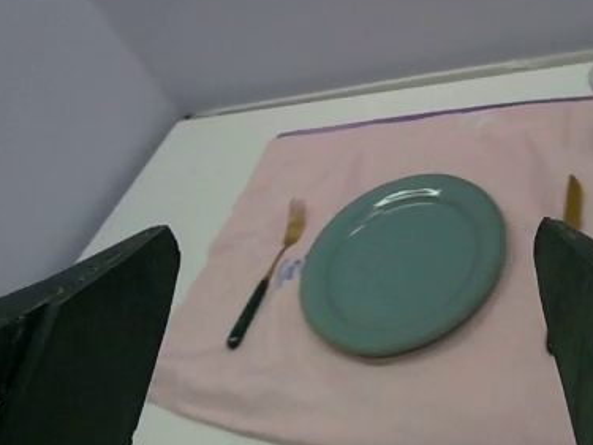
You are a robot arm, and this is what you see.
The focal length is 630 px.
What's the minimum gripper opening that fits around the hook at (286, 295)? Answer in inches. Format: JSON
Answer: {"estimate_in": null}
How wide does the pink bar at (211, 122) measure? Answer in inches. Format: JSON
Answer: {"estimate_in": null}
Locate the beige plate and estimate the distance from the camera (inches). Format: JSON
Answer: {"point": null, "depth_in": null}
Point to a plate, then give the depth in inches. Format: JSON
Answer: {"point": [405, 260], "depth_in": 24.6}
